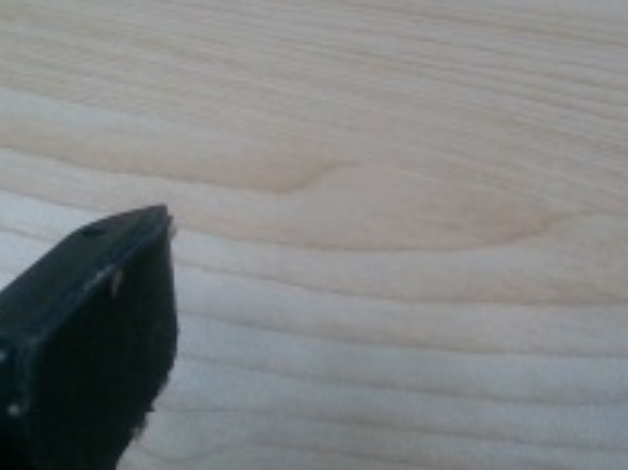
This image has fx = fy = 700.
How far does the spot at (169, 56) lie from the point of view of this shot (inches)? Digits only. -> 7.6
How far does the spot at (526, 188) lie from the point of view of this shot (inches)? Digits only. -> 6.2
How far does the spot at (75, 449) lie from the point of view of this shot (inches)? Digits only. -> 2.9
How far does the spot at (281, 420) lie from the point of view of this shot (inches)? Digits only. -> 5.0
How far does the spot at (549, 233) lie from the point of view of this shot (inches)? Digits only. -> 5.9
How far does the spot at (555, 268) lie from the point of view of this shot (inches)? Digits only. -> 5.7
